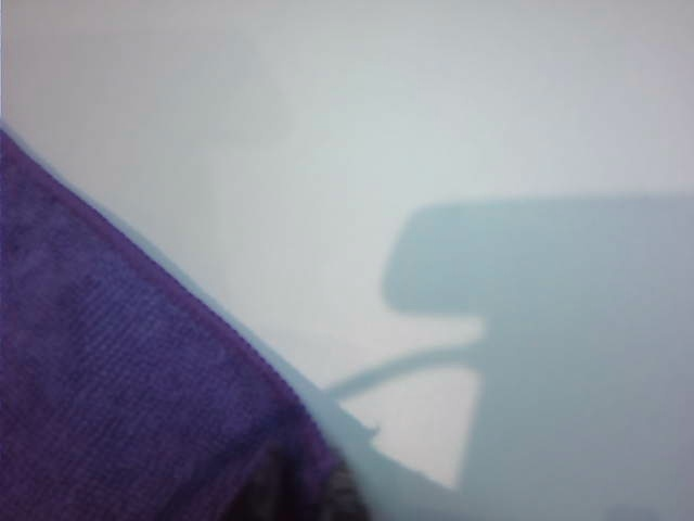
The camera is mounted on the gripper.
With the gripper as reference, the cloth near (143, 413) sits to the left.
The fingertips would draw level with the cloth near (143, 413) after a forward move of 12 millimetres.
